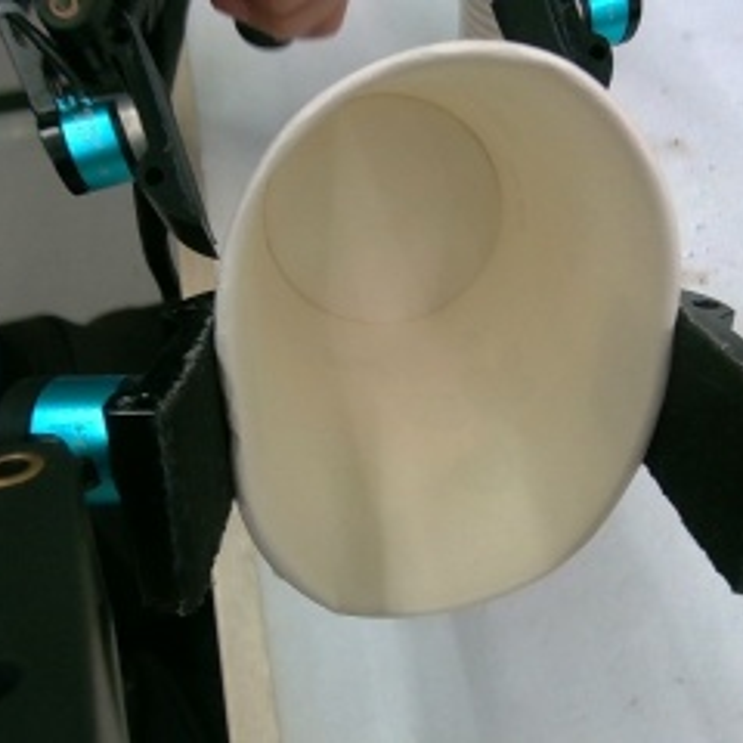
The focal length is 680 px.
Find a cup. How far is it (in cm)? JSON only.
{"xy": [444, 338], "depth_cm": 14.4}
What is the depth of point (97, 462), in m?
0.077
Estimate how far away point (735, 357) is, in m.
0.082
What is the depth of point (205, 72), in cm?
35.0
